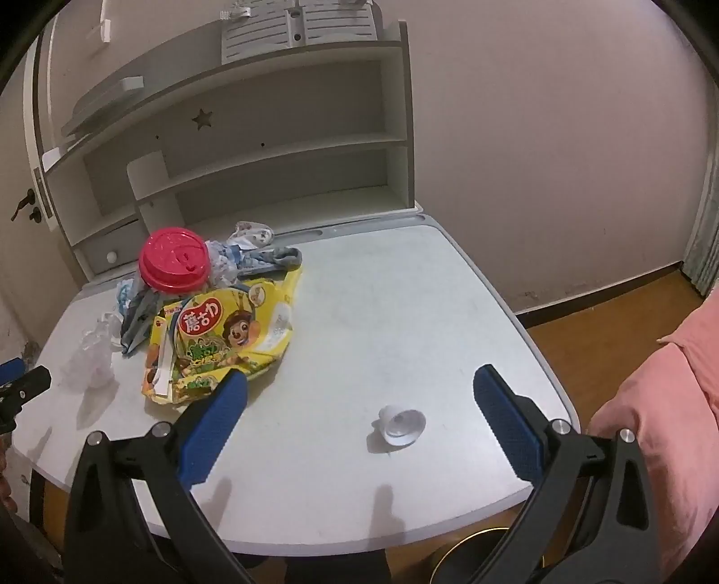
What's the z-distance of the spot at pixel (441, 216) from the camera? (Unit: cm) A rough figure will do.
67 centimetres.
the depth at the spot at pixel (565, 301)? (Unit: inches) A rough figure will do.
Around 38 inches.
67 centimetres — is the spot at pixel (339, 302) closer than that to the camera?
yes
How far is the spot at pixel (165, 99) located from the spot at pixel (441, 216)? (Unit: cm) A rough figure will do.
Estimated: 69 centimetres.
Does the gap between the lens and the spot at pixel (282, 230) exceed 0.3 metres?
yes
